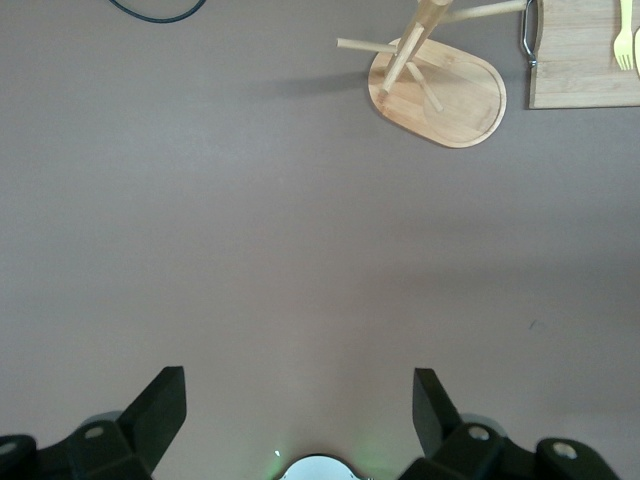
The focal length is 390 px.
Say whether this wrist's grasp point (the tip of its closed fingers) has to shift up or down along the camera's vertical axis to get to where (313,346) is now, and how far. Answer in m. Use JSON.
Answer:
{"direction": "down", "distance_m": 0.119}

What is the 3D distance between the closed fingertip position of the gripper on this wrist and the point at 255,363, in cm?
56.7

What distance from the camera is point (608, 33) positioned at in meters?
0.57

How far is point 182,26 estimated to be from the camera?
1.962 feet

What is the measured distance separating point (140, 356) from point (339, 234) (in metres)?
0.43

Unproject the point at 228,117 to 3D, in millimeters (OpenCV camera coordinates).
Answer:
(-152, -204, 621)

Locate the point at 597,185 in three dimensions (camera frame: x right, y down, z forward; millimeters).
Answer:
(445, -96, 623)

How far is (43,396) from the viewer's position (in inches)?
28.49

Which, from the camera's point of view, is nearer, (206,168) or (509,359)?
(206,168)

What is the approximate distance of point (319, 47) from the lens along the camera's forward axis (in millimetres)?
598

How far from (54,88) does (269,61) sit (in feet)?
1.16

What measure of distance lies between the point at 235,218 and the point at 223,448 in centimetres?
44.2

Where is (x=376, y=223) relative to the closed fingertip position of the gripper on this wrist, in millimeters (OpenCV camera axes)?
(99, -97, 481)

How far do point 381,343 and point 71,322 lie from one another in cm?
55.9

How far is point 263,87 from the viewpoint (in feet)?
2.00

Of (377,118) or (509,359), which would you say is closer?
(377,118)

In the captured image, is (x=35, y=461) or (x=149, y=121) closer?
(x=35, y=461)

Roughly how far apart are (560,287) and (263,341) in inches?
20.53

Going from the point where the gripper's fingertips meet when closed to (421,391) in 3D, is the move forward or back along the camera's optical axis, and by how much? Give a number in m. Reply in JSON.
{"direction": "back", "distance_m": 0.028}

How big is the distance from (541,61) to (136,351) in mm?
825

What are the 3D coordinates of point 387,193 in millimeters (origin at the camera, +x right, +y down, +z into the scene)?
(105, -83, 636)

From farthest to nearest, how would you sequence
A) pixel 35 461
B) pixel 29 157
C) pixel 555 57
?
pixel 29 157 > pixel 555 57 > pixel 35 461

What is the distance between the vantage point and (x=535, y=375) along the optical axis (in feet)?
2.25

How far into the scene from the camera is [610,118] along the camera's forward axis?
0.60 meters

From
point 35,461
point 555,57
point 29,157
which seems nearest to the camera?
point 35,461

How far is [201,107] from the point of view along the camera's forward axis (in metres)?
0.62

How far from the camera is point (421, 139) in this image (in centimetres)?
61.8
